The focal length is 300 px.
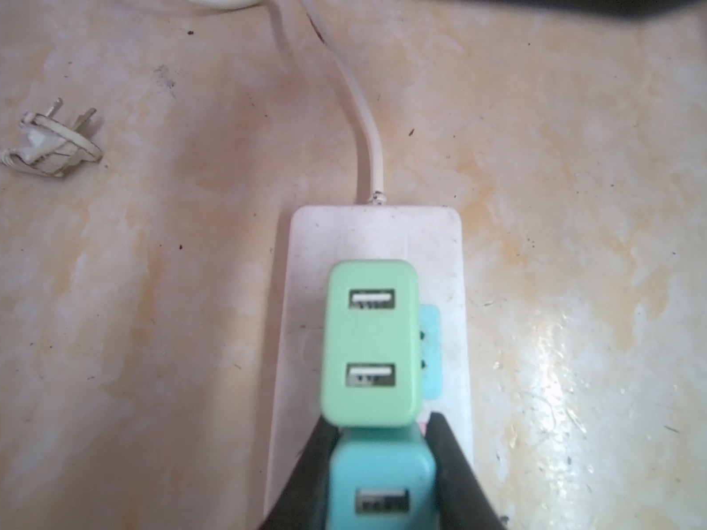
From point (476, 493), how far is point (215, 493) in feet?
0.431

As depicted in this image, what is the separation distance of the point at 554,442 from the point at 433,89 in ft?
0.632

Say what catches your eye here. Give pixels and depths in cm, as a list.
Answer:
- mint green plug (372, 344): 8.1 cm
- teal plug (381, 481): 7.2 cm

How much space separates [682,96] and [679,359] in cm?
15.0

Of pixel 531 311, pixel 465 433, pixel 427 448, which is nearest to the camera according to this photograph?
pixel 427 448

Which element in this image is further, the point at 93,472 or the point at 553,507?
the point at 93,472

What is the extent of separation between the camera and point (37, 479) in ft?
0.509

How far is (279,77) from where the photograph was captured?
199 mm

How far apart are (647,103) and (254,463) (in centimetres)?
28.7

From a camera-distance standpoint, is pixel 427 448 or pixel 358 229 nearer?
pixel 427 448

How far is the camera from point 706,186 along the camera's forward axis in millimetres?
148

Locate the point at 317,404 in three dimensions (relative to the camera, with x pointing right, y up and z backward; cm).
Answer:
(-1.4, -5.1, -11.9)

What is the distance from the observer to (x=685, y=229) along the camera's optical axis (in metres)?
0.144

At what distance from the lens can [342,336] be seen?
83mm

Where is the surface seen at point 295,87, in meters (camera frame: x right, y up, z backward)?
(-0.036, 0.107, -0.195)

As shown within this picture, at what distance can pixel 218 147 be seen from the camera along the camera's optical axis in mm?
190

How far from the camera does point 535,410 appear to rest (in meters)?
0.134

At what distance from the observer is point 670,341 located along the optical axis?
133 millimetres
